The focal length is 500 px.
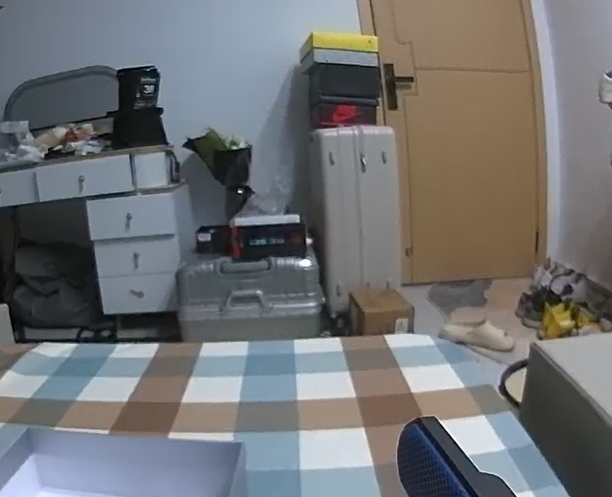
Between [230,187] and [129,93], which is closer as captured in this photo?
[129,93]

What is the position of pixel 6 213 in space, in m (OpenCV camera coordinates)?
(-1.430, -0.188, 2.098)

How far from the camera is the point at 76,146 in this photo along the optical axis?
5.860 feet

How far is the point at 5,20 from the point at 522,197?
272.3 centimetres

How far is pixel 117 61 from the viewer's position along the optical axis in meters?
2.077

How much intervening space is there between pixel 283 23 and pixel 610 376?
2070mm

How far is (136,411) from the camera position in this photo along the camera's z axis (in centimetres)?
49.5

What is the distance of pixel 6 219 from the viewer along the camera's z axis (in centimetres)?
210.2

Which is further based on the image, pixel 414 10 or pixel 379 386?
pixel 414 10

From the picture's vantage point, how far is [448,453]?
9.7 cm

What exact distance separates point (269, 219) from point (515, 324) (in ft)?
3.393

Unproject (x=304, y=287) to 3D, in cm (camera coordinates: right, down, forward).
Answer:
(-0.3, 12.6, 161.3)

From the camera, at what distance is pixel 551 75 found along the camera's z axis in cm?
221.3

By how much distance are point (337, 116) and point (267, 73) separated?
514 millimetres

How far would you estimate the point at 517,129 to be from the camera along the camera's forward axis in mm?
2279

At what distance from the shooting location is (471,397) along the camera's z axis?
0.510 m

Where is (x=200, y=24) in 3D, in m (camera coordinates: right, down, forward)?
(-0.437, -1.026, 2.079)

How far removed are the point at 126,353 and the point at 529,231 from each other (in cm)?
224.2

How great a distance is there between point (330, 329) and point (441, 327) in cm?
42.7

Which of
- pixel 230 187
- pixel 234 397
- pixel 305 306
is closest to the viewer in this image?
pixel 234 397

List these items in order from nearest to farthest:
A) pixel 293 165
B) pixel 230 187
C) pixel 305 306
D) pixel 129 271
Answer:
pixel 305 306 < pixel 129 271 < pixel 230 187 < pixel 293 165

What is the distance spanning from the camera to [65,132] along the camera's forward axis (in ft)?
6.008

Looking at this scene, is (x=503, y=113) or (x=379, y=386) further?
(x=503, y=113)
